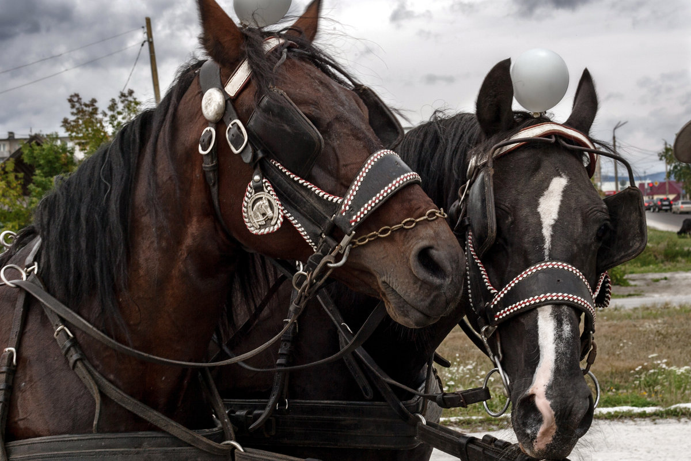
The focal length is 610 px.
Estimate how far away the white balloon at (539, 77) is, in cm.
229.1
